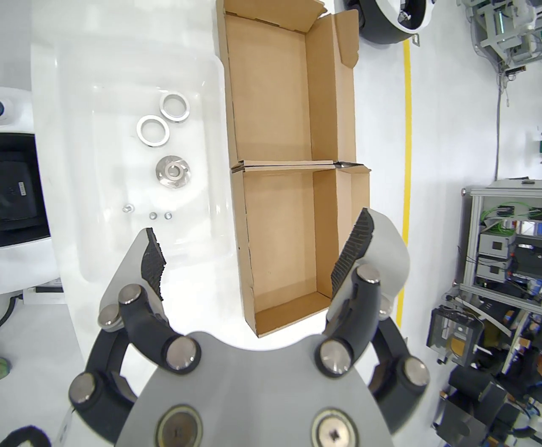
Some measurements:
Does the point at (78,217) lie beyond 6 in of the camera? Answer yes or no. Yes.
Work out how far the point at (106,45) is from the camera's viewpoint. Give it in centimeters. Approx. 30.1 cm.
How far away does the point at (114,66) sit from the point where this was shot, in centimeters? Approx. 30.9 cm.
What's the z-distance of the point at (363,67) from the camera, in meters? Approx. 1.396 m.
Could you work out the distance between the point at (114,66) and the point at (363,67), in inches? Approx. 66.7 in.
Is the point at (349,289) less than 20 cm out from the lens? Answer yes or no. Yes.
